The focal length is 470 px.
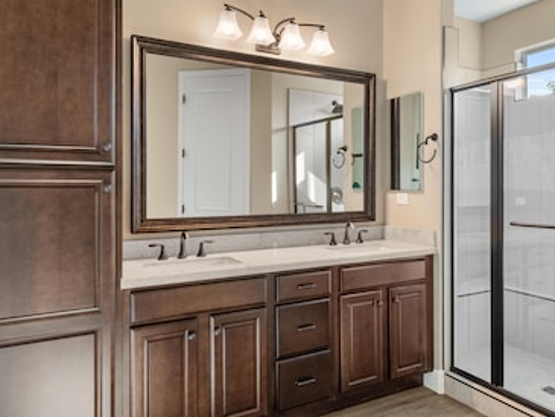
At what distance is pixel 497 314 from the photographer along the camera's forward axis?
2808 millimetres

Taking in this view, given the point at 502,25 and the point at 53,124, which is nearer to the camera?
the point at 53,124

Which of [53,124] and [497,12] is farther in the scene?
[497,12]

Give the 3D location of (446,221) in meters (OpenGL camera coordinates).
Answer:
(1.11, -0.08, -2.96)

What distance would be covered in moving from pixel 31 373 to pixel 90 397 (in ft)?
0.83

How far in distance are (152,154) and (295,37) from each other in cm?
118

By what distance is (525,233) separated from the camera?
2945mm

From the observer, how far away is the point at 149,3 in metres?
2.77

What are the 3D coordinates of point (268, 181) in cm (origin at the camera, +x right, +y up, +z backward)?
(-5, 17, -310)

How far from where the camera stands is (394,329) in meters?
2.87

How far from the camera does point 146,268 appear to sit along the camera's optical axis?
2.45m

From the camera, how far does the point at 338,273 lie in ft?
8.82

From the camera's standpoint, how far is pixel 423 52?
3.09 m

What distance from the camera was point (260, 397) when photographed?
8.10ft

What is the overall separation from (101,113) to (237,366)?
1.35 metres

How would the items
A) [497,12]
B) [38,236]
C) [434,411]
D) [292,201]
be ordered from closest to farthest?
1. [38,236]
2. [434,411]
3. [292,201]
4. [497,12]

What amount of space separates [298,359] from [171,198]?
1164mm

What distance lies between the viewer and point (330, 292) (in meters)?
2.67

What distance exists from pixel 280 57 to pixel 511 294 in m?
2.19

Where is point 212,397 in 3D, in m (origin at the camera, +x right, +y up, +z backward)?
(-0.31, -0.93, -2.35)

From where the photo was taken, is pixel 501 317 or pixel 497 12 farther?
pixel 497 12

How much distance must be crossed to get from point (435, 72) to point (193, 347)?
221 cm

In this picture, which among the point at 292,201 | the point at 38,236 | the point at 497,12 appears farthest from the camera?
the point at 497,12
